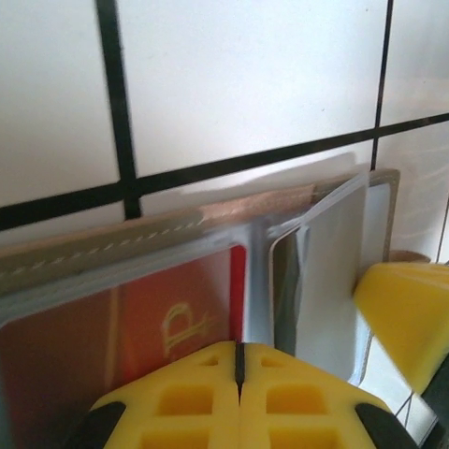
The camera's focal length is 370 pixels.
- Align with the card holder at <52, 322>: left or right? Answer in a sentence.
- Compared with the jaws, the card holder at <52, 322> is off to the left.
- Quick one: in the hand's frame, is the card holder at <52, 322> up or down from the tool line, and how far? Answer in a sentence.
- The up/down move of the end effector in its own frame that lines it up with the card holder at <52, 322> is 32 millimetres up.
